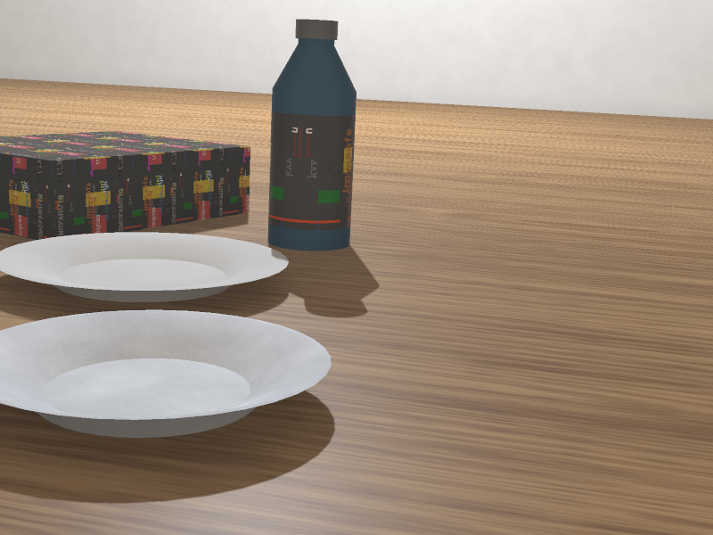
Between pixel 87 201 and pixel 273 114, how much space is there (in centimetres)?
14.6

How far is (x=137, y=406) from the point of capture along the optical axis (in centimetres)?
38.9

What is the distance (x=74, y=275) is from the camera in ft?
1.97

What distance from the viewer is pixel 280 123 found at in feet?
2.37

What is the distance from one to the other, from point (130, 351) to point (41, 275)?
145 millimetres

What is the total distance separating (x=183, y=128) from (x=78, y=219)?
104.9 cm

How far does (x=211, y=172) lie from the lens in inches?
32.97

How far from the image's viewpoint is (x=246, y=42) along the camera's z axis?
3.30 meters

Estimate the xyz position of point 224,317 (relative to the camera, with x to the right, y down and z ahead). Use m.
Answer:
(-0.061, 0.023, 0.471)

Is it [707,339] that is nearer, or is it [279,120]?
[707,339]

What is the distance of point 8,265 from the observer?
1.890 feet

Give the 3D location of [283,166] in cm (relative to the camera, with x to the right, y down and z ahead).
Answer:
(-5.1, -7.2, 72.4)

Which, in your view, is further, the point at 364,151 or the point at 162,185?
the point at 364,151

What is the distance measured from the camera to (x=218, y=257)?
0.65 meters

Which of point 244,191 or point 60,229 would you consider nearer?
point 60,229

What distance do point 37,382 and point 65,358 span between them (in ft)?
0.09

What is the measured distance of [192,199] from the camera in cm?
82.3
